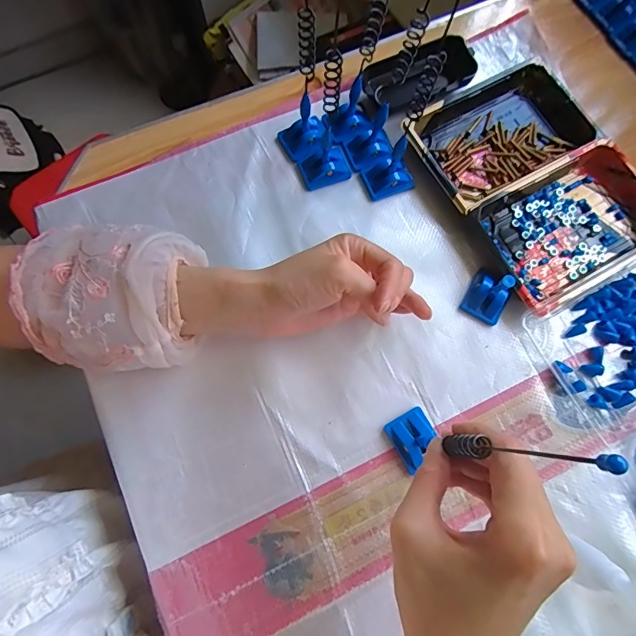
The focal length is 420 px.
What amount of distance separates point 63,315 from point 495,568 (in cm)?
29.4

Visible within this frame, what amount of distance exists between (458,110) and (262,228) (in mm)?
230

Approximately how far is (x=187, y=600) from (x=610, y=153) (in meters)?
0.523

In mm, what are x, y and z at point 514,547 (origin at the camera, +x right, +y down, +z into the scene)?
(88, 102, 188)

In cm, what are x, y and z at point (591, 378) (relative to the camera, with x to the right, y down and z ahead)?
(23.4, 5.1, 36.0)

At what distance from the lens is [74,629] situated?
29.2 centimetres

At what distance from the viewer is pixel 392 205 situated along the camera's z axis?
1.309ft

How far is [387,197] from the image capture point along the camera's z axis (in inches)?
15.68

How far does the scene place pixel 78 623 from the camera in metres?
0.295

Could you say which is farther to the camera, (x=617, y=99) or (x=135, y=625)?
(x=617, y=99)

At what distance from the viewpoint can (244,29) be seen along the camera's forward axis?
1023 mm

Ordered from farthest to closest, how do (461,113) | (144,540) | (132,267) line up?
(461,113) → (144,540) → (132,267)

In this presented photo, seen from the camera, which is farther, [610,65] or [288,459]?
[610,65]

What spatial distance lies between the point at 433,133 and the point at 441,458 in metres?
0.325

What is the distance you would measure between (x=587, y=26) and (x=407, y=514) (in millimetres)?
552

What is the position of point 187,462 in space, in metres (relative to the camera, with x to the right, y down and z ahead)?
(-0.102, 0.113, 0.329)

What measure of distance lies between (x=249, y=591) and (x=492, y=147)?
441 mm

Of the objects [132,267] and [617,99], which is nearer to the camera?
[132,267]

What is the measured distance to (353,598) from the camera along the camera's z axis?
307 mm

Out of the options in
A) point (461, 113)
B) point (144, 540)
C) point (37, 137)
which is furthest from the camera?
point (37, 137)

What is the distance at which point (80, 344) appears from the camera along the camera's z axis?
0.954ft

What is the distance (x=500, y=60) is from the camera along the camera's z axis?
1.487ft

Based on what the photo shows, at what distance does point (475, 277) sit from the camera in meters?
0.378
